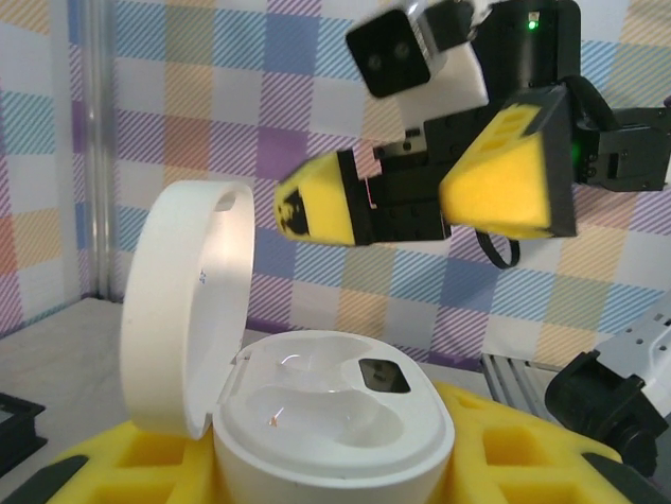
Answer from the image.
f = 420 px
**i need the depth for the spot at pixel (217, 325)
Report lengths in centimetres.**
8.5 cm

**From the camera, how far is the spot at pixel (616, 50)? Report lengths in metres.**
0.614 m

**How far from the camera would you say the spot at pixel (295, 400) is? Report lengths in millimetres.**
64 mm

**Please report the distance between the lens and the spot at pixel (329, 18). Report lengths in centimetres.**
65.3 cm

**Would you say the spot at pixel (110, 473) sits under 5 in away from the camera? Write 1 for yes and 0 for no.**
1

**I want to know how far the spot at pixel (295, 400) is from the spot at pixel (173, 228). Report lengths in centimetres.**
3.1 cm

